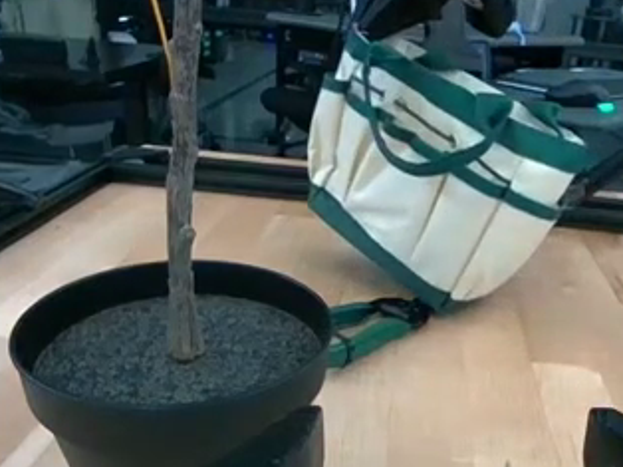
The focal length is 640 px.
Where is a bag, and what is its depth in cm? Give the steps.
Location: (447, 163)
Endpoints: (316, 115), (544, 235)
Span in the image = sqrt((544 - 316)^2 + (235 - 115)^2) = 258 px
Real span ≈ 19.8 cm
Depth = focal length * real span / span in the image = 640 * 19.8 / 258 = 49.1 cm
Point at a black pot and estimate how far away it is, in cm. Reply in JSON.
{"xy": [137, 448], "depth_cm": 21.9}
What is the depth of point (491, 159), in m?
0.438
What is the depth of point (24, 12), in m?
2.694
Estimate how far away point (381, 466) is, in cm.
34.7
